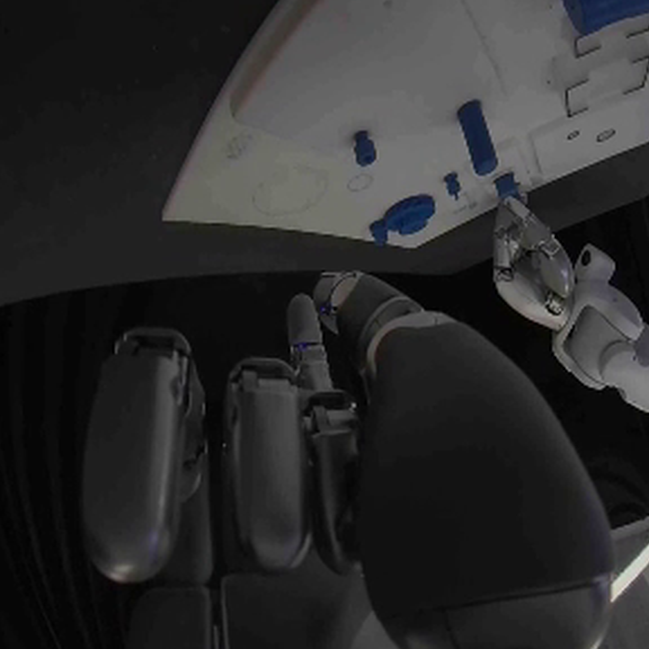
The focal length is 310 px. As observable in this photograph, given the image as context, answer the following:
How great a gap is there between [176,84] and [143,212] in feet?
0.332

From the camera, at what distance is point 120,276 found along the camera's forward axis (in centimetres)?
26.3

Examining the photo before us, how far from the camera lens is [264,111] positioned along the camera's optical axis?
13.5cm

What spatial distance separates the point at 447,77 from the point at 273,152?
0.111 meters

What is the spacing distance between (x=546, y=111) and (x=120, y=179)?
31.5 cm

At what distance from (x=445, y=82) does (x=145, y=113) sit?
0.160 meters

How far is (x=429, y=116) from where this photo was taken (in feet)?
0.550

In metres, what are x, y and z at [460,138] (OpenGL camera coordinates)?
(0.104, 0.122, -0.211)

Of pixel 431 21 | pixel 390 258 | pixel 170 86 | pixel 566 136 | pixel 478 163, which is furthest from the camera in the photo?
pixel 390 258

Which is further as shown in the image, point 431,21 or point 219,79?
point 219,79

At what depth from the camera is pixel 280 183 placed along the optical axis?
22.5 cm

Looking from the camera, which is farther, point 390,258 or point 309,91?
point 390,258

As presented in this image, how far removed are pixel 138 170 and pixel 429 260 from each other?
1.871 feet

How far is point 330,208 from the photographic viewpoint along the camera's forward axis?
287 millimetres

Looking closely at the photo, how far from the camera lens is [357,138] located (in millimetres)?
172

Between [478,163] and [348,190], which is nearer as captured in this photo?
[478,163]

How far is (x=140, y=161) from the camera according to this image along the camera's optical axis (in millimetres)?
160

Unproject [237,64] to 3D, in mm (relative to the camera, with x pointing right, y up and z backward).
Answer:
(-45, 100, -127)

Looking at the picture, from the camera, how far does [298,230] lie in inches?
12.74

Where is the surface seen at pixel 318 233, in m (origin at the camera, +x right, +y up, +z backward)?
(-0.007, 0.084, -0.343)

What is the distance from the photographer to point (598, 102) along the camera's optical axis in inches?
6.27

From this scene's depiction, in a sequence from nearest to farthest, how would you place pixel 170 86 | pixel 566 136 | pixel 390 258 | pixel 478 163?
pixel 170 86
pixel 478 163
pixel 566 136
pixel 390 258

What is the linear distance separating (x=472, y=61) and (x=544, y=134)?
14.4 cm
